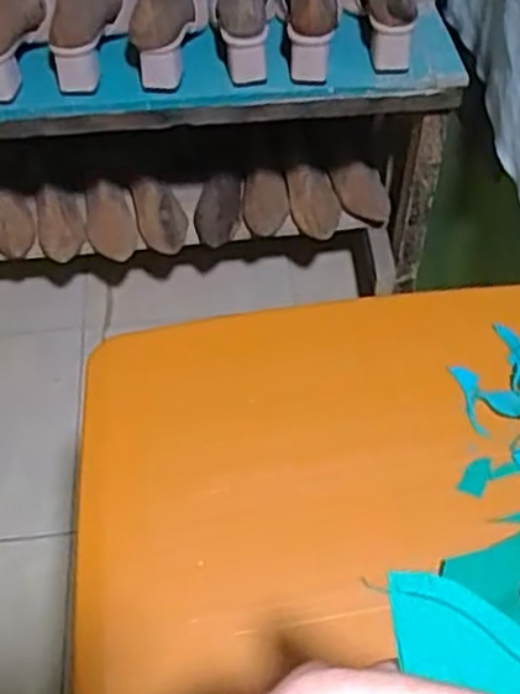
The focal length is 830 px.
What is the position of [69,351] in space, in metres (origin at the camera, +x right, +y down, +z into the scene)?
(-0.328, 0.007, 1.448)

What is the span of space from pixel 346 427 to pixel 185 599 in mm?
158

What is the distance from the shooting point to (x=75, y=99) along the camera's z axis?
956mm

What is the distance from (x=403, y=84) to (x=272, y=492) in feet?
2.16

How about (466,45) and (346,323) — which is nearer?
(346,323)

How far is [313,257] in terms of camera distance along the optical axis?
1634mm

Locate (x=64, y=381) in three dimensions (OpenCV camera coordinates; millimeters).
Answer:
(-339, 59, 1467)

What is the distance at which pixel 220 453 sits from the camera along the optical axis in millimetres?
577

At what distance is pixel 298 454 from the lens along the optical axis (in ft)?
1.93

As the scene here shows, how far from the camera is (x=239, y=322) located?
644 millimetres

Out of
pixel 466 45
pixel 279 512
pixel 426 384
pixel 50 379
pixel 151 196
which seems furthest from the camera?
pixel 50 379

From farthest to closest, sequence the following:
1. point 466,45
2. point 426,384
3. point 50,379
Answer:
point 50,379, point 466,45, point 426,384

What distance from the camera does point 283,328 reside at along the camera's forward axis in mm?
633

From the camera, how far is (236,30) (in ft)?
3.17

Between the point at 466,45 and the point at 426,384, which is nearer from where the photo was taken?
the point at 426,384

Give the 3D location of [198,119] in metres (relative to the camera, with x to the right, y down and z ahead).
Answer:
(-0.077, -0.283, 1.014)

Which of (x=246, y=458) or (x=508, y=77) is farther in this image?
(x=508, y=77)

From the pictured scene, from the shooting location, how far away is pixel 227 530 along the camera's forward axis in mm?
559

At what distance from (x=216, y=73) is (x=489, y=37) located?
1.222 feet

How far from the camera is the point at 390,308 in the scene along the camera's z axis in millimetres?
664

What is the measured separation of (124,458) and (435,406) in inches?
8.98

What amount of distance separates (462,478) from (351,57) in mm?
674

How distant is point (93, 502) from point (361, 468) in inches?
7.15
